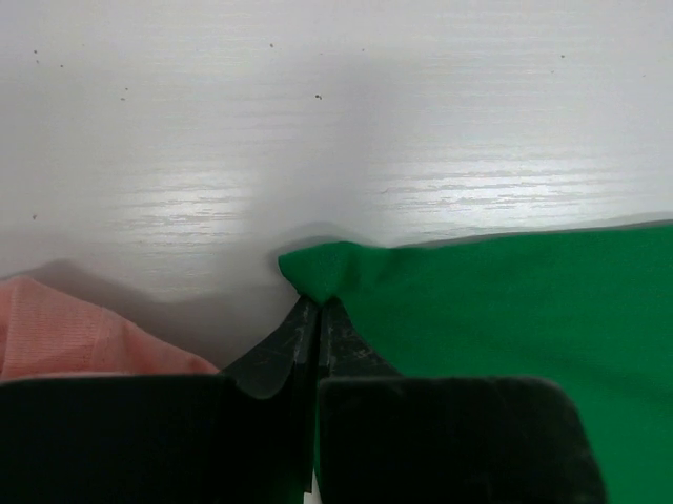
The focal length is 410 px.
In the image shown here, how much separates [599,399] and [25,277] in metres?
0.216

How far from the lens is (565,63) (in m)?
0.149

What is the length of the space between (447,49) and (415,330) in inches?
3.97

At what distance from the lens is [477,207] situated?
15.5 centimetres

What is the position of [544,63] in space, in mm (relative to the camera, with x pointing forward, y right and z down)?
(148, 74, -71)

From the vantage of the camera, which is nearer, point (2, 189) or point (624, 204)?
point (2, 189)

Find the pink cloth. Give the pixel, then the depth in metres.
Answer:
[63, 336], 0.117 metres

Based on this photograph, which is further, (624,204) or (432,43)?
(624,204)

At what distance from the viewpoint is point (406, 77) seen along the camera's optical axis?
14.3 centimetres

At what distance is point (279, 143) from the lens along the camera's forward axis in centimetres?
14.1

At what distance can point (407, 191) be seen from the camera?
0.150 meters

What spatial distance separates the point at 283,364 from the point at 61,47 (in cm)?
12.4

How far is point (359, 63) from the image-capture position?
140mm

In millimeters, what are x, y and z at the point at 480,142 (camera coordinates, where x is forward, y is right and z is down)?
(150, 51, -42)

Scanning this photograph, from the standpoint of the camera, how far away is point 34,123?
13.1 centimetres

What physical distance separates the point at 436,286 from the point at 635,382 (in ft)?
0.325

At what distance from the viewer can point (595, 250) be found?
16.0cm
